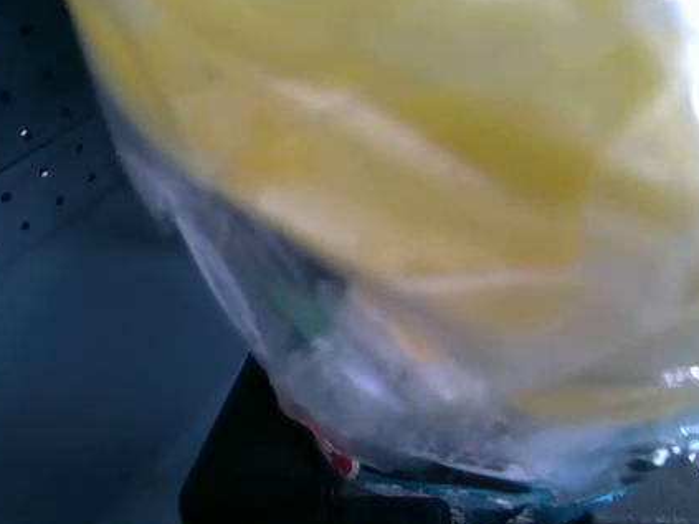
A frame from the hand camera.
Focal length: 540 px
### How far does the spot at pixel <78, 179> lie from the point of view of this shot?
The camera is 34.1 cm from the spot at pixel <78, 179>.

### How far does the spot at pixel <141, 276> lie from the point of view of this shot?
The camera is 32.4 cm from the spot at pixel <141, 276>.

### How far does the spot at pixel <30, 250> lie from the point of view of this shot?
The camera is 33.0 cm from the spot at pixel <30, 250>.

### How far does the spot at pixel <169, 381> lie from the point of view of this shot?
The camera is 28.7 cm from the spot at pixel <169, 381>.

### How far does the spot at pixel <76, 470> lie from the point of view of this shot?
The camera is 25.6 cm from the spot at pixel <76, 470>.

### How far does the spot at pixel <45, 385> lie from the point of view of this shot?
The camera is 28.0 cm from the spot at pixel <45, 385>.

